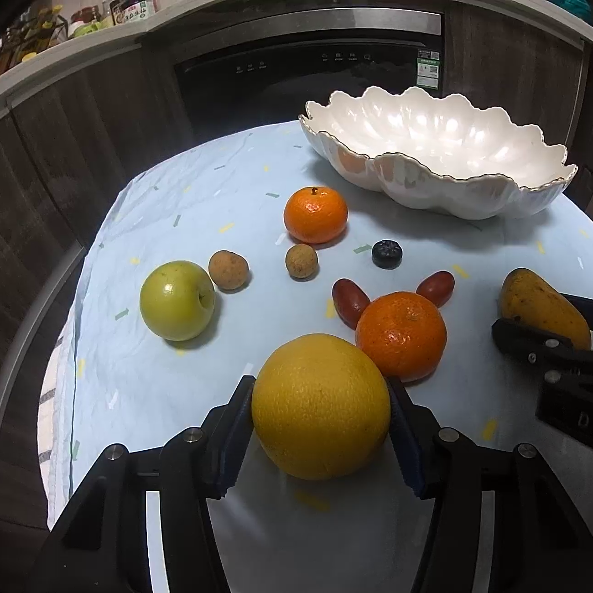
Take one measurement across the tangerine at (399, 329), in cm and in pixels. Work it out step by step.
True size ≈ 4.4 cm
Edges: (373, 300), (434, 369)
Apparent size = sqrt((434 - 373)^2 + (369 - 300)^2) = 92 px
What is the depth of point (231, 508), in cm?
10.3
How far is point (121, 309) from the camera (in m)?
0.182
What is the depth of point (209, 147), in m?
0.359
